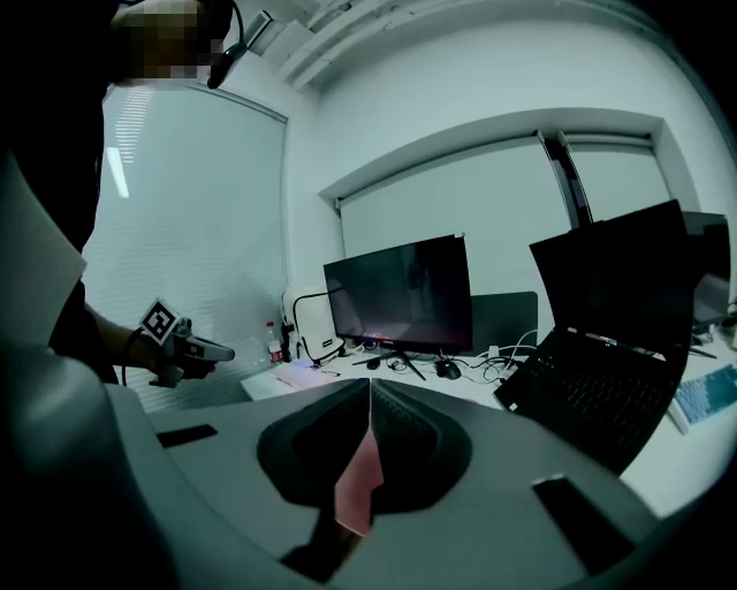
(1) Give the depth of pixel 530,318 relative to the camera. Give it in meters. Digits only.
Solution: 0.476
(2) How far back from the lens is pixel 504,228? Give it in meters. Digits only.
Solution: 0.649
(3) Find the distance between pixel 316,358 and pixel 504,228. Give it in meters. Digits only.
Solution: 1.035
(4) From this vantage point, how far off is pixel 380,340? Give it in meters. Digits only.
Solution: 0.696
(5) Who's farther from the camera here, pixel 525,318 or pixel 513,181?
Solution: pixel 513,181
